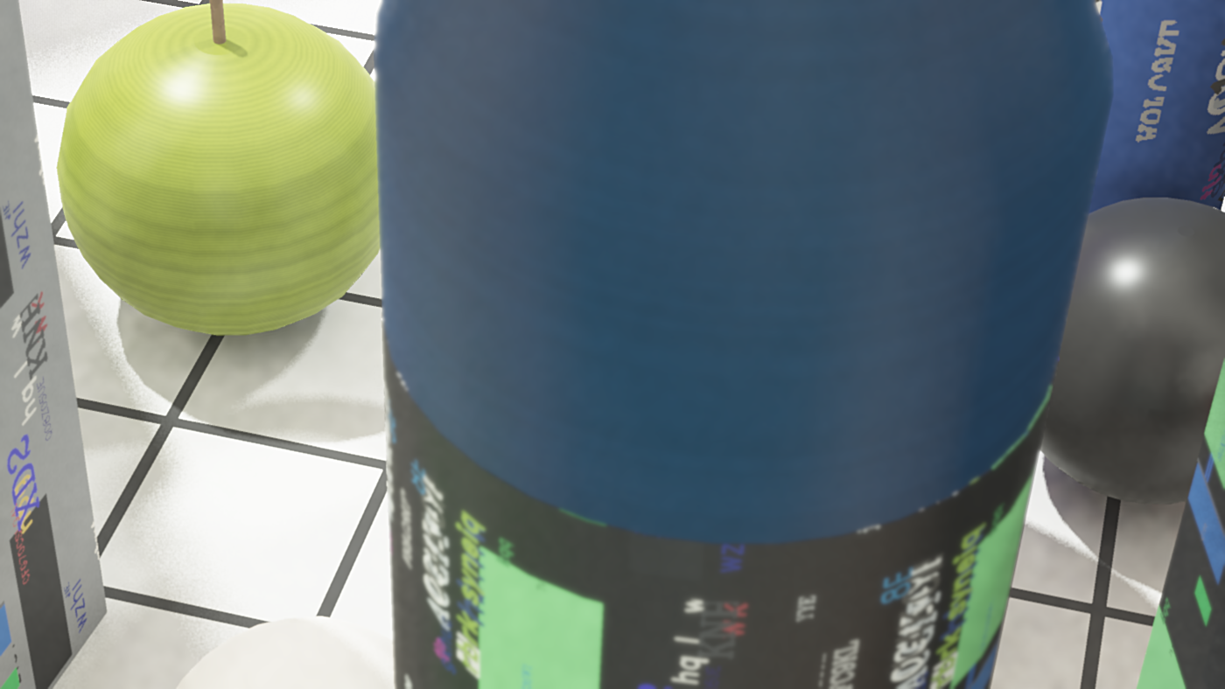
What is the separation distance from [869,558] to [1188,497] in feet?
0.332

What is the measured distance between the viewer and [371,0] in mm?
590

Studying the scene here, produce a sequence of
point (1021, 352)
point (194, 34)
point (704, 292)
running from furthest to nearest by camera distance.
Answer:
point (194, 34) → point (1021, 352) → point (704, 292)

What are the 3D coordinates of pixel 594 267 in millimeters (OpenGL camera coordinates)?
(-2, 7, -233)

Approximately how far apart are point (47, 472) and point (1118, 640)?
190 mm

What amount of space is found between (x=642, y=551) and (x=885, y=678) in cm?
3.6

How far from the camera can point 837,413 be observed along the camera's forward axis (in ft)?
0.796

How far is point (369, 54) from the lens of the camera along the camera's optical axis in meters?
0.573

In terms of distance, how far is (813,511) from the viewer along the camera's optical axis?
9.89 inches

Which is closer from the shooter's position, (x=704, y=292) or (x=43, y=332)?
(x=704, y=292)

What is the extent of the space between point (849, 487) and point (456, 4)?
62 millimetres

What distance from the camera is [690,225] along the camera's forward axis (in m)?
0.228

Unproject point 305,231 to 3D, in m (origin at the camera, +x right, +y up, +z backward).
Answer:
(-0.057, 0.021, -0.466)

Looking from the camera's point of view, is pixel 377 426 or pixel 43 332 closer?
pixel 43 332

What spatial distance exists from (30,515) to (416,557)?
13.9 cm

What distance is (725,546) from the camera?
253 millimetres

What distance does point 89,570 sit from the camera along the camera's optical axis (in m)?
0.430

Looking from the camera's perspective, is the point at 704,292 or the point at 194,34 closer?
the point at 704,292

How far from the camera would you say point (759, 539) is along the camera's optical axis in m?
0.253

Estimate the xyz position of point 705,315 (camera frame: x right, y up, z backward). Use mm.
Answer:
(9, 3, -233)

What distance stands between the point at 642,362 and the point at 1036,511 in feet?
0.807

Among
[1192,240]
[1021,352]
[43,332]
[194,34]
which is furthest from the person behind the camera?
[194,34]

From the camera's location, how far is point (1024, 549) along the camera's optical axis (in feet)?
1.518
